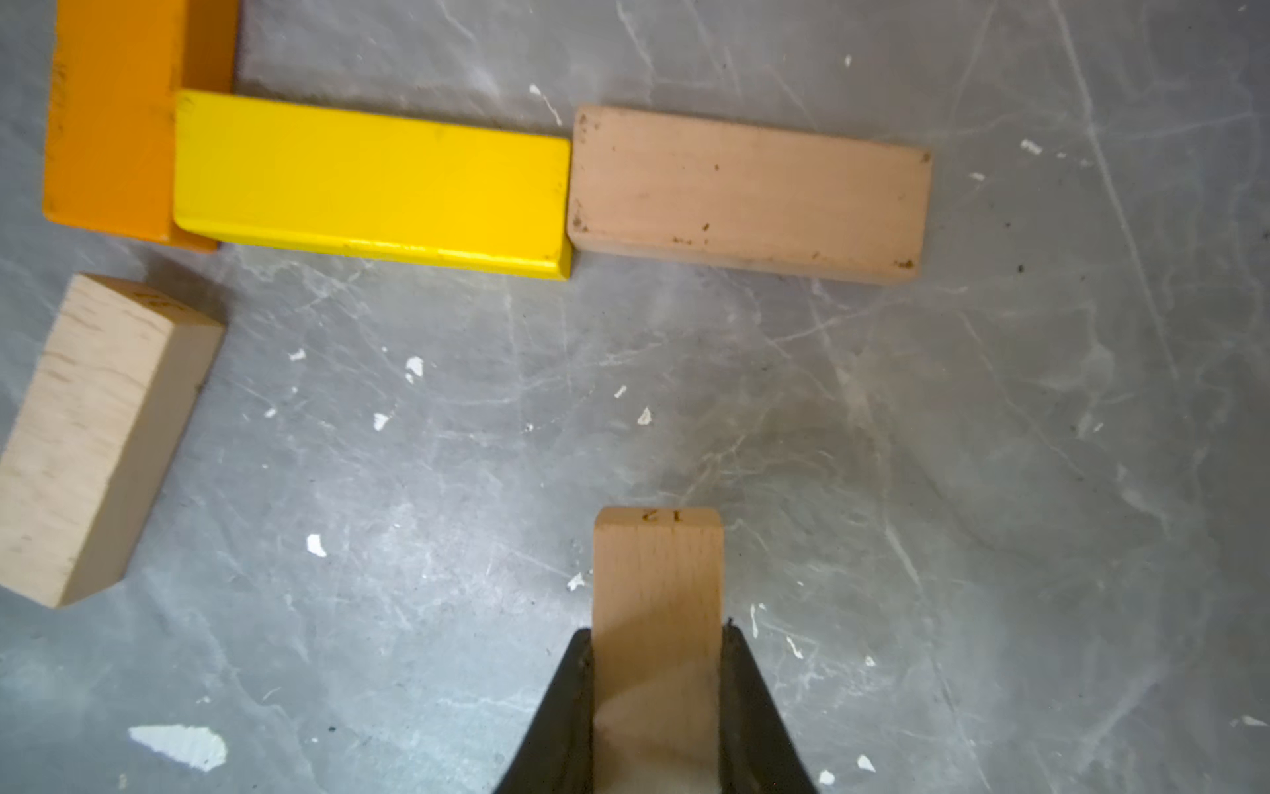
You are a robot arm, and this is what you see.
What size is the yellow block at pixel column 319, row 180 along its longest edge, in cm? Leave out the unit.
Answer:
9.2
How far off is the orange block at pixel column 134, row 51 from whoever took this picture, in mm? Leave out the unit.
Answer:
104
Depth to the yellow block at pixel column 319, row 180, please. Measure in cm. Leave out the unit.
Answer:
10.7
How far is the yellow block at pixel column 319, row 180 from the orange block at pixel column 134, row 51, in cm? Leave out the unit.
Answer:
4.8
